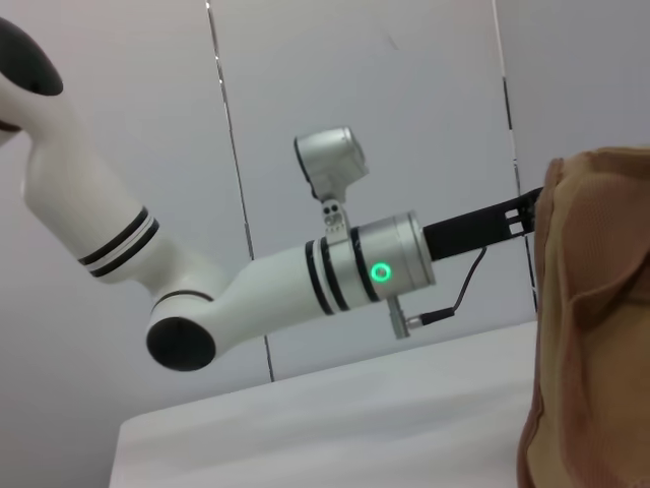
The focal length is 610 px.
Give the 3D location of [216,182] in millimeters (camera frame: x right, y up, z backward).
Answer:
(-151, 83, -809)

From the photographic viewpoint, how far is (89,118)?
0.77 meters

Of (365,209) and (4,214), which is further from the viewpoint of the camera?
(365,209)

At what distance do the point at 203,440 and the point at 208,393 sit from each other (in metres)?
0.18

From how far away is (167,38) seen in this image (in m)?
0.79

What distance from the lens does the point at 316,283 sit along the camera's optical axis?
0.47m

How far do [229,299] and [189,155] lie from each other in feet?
1.20

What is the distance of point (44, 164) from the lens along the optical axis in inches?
18.17

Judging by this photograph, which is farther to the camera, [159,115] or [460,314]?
[460,314]

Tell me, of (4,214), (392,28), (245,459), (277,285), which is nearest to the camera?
(277,285)

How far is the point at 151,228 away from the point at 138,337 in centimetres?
33.2

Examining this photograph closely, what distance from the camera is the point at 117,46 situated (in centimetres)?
77.5

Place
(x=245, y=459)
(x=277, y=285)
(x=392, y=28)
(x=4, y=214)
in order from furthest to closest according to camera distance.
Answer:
(x=392, y=28)
(x=4, y=214)
(x=245, y=459)
(x=277, y=285)

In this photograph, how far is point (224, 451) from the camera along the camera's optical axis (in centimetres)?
59.0

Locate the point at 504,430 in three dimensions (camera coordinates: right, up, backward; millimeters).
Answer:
(150, -161, -540)

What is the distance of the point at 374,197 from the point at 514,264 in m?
0.24

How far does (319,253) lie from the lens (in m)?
0.47

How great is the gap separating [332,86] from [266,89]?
9.1 cm

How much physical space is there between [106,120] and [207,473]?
0.46 metres

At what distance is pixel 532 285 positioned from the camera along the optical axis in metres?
0.94

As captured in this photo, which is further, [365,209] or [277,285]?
[365,209]

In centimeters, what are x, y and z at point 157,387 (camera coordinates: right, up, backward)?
(-22.5, -18.4, -80.1)

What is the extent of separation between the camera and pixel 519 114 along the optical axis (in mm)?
906
